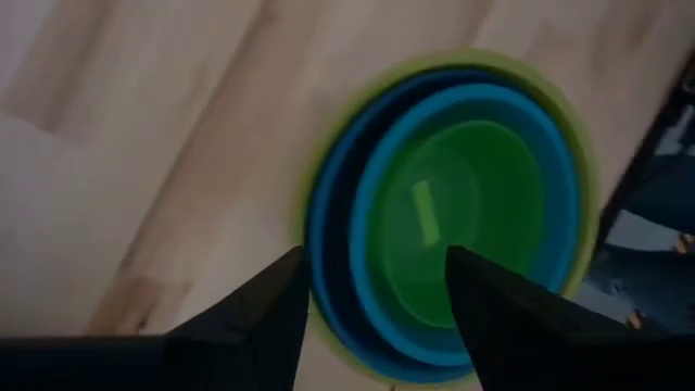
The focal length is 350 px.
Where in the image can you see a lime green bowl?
[467, 217]

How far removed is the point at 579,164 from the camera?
213mm

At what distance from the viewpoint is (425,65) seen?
6.89 inches

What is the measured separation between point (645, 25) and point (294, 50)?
307mm

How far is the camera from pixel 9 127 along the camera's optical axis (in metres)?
0.196

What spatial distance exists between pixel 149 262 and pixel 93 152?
75 millimetres

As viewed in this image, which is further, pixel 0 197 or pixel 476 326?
pixel 0 197

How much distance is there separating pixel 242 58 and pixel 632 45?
1.073 feet

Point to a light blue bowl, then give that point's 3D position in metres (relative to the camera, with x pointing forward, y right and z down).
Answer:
(366, 205), at (0.167, 0.008, 0.003)

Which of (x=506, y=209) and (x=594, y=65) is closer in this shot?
(x=506, y=209)

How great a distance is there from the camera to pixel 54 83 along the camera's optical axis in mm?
198

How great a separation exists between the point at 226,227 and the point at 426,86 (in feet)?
0.510

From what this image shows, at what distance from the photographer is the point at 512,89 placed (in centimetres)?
19.0

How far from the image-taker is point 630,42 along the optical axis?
301 millimetres

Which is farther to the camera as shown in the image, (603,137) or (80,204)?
(603,137)

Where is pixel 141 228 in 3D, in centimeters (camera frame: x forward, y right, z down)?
(22.2, -13.3, 1.9)

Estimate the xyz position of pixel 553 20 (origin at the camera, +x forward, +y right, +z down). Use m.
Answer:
(0.277, 0.162, -0.143)

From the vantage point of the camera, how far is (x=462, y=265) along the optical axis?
0.294ft

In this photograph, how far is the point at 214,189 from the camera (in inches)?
9.08
